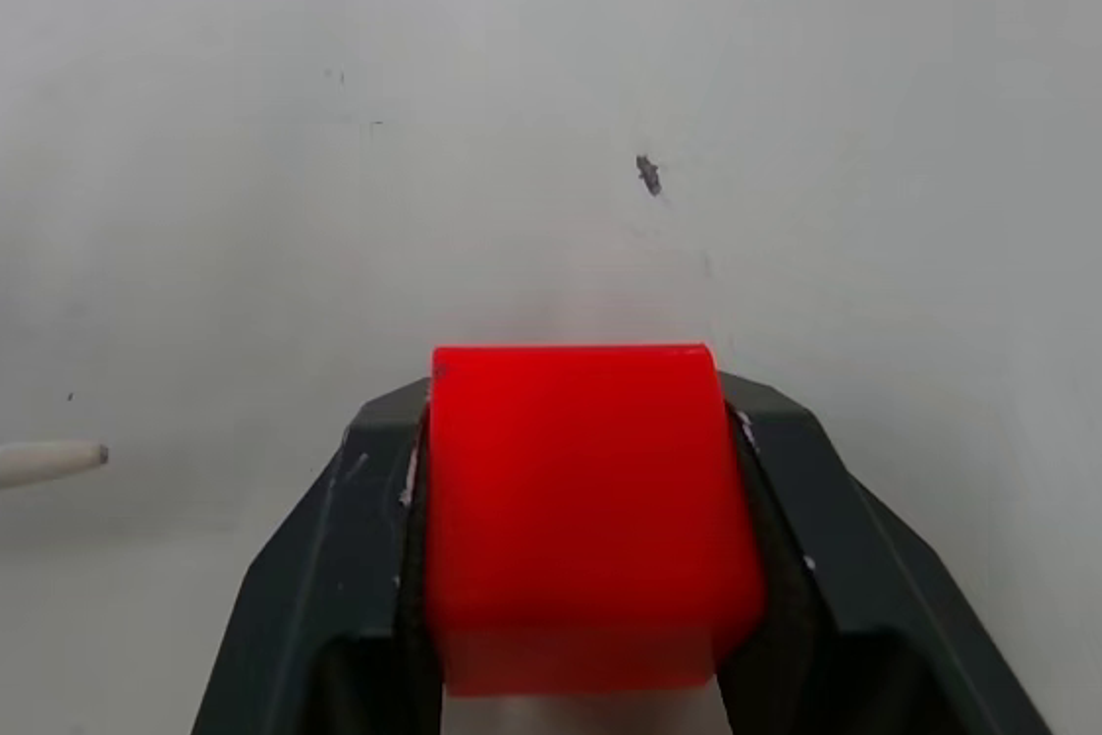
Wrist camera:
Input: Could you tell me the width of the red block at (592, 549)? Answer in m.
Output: 0.028 meters or so.
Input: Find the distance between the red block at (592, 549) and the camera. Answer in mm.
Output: Roughly 67 millimeters from the viewpoint.
